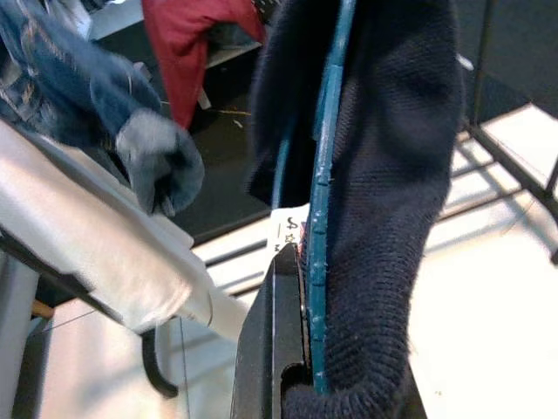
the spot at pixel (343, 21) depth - 99 mm
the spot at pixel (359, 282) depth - 68 mm
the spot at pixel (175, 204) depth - 359 mm
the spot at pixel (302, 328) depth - 69 mm
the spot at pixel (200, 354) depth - 888 mm
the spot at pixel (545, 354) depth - 687 mm
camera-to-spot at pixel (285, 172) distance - 140 mm
